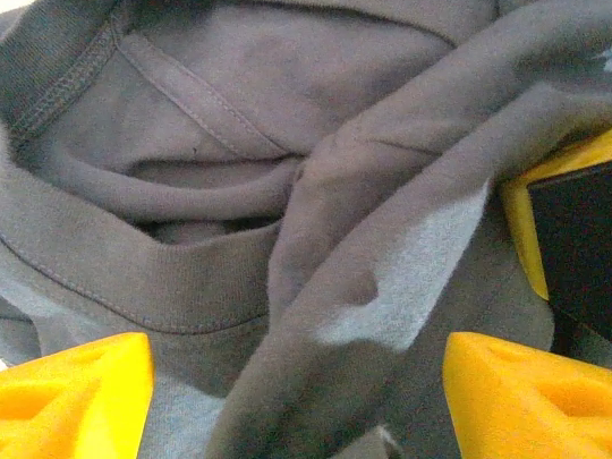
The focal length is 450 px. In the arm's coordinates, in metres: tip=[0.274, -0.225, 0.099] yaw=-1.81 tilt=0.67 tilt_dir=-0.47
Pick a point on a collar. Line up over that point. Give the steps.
Collar: pixel (109, 266)
Where the gripper would land: (296, 354)
Gap right in the image ≈ -0.045 m
Gap up in the image ≈ 0.019 m
Image right, in the arm's axes = (cos(yaw), sin(yaw)) = (cos(-1.81), sin(-1.81)) = (-0.237, -0.972)
Image up, in the arm's axes = (-sin(yaw), cos(yaw)) = (0.972, -0.237)
Move = gap right × image right + gap up × image up = -0.045 × (-0.237, -0.972) + 0.019 × (0.972, -0.237) = (0.029, 0.039) m
Target = tip + move = (0.274, -0.225) + (0.029, 0.039) = (0.303, -0.186) m
Length of the move = √(0.029² + 0.039²) = 0.049 m
Already lined up (within 0.02 m)? 0.049 ≥ 0.02, so no
